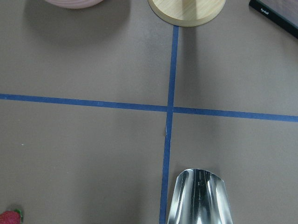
Between the metal scoop seen at column 198, row 198 and the spot at column 139, row 119, the distance is one hundred fifty-three millimetres.
In this image, the depth of the metal scoop seen at column 198, row 198 is roughly three hundred twenty-three millimetres.
In this image, the depth of the spot at column 282, row 207 is roughly three hundred thirty-two millimetres.
Judging by eye, the spot at column 260, row 97 is three hundred sixty-six millimetres from the camera.
The spot at column 135, row 130 sits three hundred sixty millimetres from the camera.
The straight-line distance between the spot at column 260, row 97 and the spot at column 69, row 173 is three hundred forty-two millimetres.
From the viewpoint of this photo, the spot at column 21, row 31 is four hundred millimetres away.
